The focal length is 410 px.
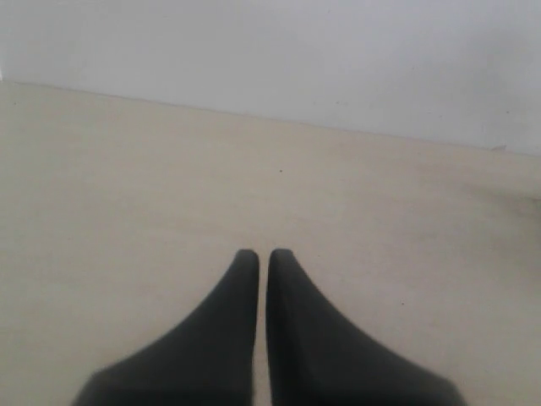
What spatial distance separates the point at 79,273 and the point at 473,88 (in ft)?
1.955

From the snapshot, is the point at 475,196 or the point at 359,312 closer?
the point at 359,312

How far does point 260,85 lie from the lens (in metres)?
0.664

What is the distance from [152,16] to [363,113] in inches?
14.04

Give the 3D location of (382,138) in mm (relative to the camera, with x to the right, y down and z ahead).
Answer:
(185, -75, 679)

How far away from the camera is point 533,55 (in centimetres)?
60.9

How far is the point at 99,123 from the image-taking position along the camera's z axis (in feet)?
2.032

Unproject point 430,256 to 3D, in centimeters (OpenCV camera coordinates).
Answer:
(16.7, 7.5, 43.3)

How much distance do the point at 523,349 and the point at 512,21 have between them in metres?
0.455

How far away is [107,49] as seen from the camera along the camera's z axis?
2.135 ft

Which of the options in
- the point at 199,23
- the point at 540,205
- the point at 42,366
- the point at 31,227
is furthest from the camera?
the point at 199,23

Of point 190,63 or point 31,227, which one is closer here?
point 31,227

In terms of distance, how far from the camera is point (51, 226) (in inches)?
16.22

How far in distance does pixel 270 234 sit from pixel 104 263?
161mm

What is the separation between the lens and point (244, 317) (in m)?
0.078

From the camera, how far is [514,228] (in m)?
0.494

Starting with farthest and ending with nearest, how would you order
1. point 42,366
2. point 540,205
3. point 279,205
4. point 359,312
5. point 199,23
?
point 199,23 → point 540,205 → point 279,205 → point 359,312 → point 42,366

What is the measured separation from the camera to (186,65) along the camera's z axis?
655 millimetres

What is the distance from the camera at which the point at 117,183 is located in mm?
489

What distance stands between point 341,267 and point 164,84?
43.6cm

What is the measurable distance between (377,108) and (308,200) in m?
0.255

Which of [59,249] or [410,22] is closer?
[59,249]

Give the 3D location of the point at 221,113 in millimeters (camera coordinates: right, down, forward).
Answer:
(-79, -118, 697)
